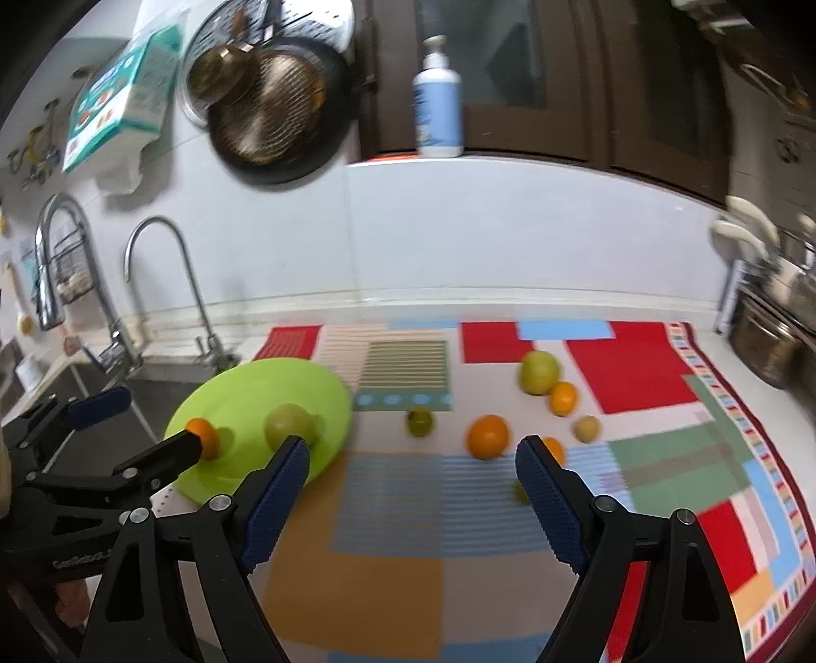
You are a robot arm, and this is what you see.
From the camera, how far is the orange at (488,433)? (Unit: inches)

10.1in

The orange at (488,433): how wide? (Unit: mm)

39mm

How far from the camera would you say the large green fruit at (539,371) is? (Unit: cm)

31.7cm

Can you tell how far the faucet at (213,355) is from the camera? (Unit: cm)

41.0cm

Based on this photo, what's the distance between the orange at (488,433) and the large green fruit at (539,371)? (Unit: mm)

105mm

